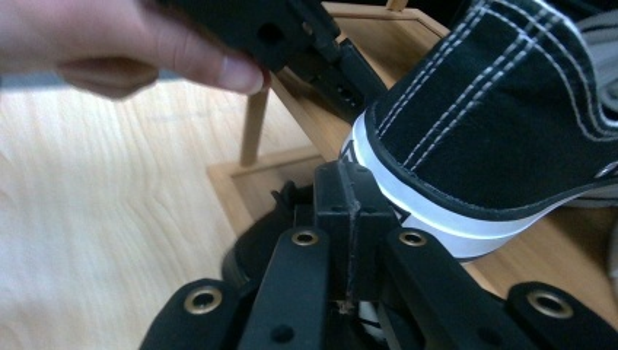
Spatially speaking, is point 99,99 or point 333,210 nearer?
point 333,210

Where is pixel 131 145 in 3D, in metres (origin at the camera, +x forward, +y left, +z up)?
(0.359, 0.201, 0.033)

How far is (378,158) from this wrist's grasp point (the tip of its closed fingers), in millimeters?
26

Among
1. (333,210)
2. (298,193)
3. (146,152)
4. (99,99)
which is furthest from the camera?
(99,99)

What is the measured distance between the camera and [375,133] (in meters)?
0.131

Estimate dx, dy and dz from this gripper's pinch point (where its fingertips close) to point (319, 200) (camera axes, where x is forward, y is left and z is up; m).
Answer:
(-0.026, 0.006, -0.001)

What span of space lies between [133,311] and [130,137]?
204mm

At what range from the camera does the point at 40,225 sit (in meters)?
0.274

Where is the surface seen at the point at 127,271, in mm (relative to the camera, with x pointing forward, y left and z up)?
(266, 153, -83)

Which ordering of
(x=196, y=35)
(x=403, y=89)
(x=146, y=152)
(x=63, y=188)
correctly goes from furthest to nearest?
(x=146, y=152)
(x=63, y=188)
(x=403, y=89)
(x=196, y=35)

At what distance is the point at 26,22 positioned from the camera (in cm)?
10.1

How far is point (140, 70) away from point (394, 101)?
4.17 inches

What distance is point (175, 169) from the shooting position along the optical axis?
35.1cm

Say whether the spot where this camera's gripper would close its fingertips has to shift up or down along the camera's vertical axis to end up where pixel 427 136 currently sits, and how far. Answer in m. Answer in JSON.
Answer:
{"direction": "up", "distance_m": 0.020}

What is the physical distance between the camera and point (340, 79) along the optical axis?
145 mm

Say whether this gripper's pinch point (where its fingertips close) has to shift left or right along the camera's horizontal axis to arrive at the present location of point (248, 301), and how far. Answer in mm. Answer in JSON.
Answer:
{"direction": "left", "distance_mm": 21}

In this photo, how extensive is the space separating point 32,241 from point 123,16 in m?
0.259

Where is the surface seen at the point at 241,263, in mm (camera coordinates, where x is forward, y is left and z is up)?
(239, 51, -67)

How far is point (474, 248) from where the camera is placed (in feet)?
0.401

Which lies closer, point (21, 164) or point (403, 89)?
point (403, 89)

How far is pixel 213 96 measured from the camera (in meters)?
0.455

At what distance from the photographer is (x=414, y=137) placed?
0.389 feet

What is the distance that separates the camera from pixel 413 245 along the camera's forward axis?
0.071 meters

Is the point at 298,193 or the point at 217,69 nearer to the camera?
the point at 217,69

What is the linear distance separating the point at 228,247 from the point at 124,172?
139mm

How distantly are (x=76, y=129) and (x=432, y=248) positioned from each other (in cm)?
41.2

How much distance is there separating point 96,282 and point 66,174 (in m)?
0.127
